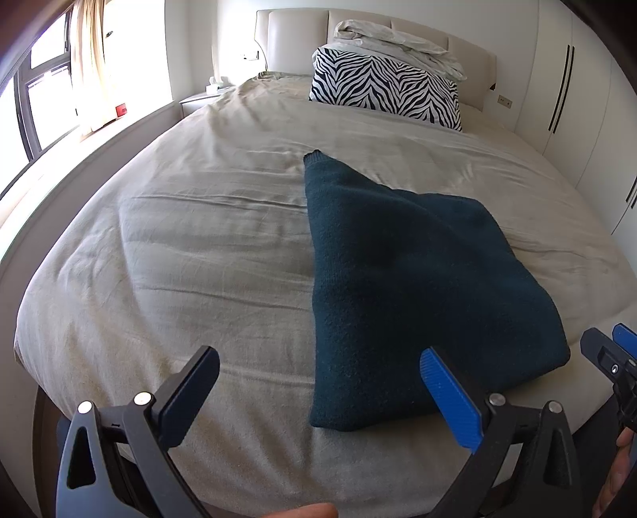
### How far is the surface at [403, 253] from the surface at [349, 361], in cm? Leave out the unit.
10.2

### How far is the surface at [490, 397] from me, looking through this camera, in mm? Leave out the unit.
62

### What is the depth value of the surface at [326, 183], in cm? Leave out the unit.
25.0

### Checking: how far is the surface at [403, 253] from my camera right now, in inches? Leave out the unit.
7.6

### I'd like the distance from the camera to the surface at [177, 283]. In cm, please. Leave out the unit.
19.3

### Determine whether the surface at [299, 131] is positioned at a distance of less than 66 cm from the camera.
yes

